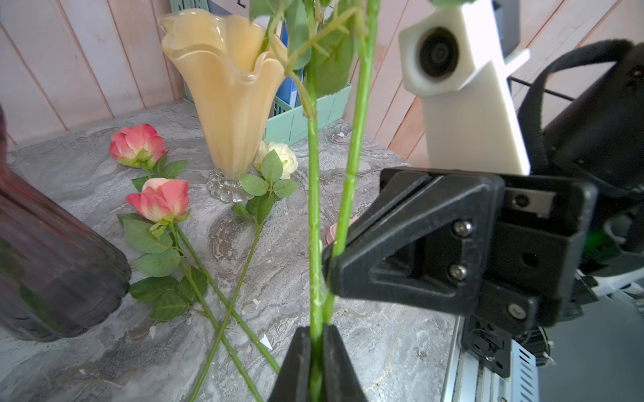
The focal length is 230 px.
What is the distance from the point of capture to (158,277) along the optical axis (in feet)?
0.978

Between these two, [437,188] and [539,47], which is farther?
[539,47]

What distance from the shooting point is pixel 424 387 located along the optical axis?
29.5 centimetres

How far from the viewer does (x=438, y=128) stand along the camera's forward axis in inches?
4.76

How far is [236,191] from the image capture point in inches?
15.41

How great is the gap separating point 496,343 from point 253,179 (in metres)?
0.455

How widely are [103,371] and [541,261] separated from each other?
1.218 ft

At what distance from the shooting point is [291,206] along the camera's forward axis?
1.391 ft

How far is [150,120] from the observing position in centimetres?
46.5

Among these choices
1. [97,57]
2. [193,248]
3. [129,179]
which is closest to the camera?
[193,248]

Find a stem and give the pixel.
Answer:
(314,194)

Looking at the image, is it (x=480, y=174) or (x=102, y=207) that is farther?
(x=102, y=207)

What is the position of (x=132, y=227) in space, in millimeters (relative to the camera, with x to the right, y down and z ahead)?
(-236, 26, 290)

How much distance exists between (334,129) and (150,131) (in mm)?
420

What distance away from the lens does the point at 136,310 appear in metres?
0.270

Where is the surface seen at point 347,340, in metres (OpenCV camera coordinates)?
(0.042, 0.172, 0.307)

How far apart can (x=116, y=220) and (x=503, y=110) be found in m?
0.442

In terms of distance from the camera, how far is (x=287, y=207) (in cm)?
42.0
